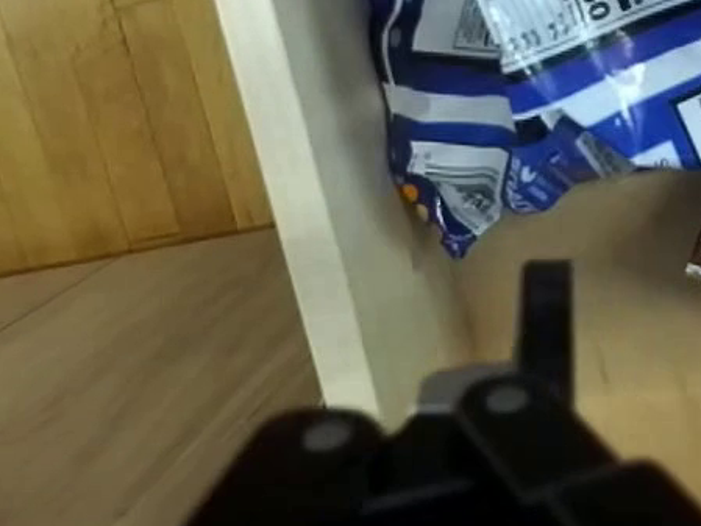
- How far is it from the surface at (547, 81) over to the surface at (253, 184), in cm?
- ~89.8 cm
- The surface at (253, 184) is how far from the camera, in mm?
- ~1159 mm
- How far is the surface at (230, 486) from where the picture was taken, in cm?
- ~11.3 cm
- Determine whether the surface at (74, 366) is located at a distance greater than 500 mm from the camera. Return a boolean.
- true
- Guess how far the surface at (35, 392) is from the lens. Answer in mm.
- ~760 mm
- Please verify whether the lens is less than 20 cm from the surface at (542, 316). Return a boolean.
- true
